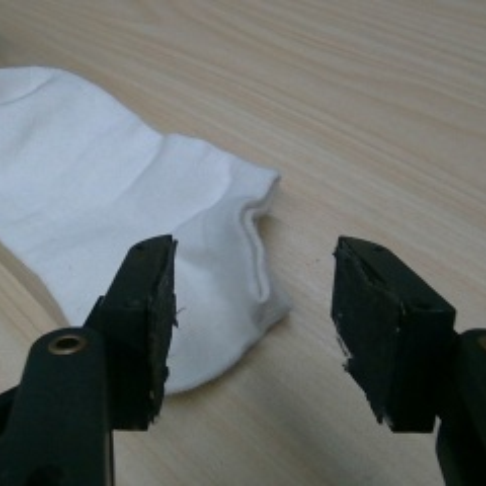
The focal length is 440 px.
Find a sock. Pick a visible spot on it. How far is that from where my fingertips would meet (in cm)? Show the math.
Where the fingertips would meet: pixel (250, 268), depth ~ 11.2 cm
Sock: pixel (77, 183), depth ~ 18.3 cm
Ahead = object depth - fingertip depth = 18.3 - 11.2 = 7.1 cm
Right of the fingertips ~ -6.6 cm
Down from the fingertips ~ -3.1 cm
Distance = sqrt(ahead**2 + right**2 + down**2) = sqrt(7.1**2 + (-6.6)**2 + (-3.1)**2) = 10.2 cm
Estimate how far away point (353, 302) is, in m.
0.08
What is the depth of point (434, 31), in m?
0.22
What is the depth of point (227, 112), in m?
0.21
